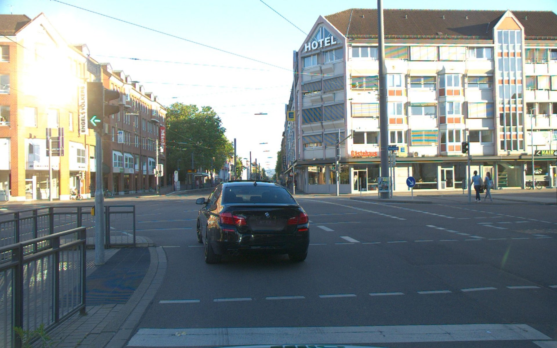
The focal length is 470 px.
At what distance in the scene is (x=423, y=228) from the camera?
47.6ft

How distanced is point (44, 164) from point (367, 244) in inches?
1934

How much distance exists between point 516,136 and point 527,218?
136 ft

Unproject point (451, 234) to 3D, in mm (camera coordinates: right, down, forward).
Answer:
(4671, 1672, 12965)

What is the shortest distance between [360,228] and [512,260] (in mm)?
5930

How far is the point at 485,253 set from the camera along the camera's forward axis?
9.58 m

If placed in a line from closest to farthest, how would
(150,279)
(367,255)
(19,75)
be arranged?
1. (150,279)
2. (367,255)
3. (19,75)

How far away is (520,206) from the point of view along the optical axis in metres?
21.8

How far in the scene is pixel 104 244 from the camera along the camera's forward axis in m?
10.4

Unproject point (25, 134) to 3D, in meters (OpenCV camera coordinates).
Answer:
(-27.77, -3.72, 50.48)

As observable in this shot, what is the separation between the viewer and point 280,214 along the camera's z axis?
25.2 ft

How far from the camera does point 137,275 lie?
7326 mm

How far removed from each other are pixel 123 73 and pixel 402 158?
4967 centimetres

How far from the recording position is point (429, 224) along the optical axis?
15515mm

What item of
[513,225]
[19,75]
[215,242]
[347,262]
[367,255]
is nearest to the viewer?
[215,242]

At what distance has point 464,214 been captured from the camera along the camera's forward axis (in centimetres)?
1867

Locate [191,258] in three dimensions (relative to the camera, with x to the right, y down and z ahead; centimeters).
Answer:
(-178, 161, 904)

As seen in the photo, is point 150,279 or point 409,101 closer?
point 150,279

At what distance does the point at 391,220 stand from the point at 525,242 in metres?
5.98

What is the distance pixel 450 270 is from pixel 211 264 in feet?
13.4

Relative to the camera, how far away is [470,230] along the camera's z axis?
13.8 metres

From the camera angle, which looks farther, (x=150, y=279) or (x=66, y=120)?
(x=66, y=120)

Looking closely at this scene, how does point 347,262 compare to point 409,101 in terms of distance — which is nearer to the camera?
point 347,262
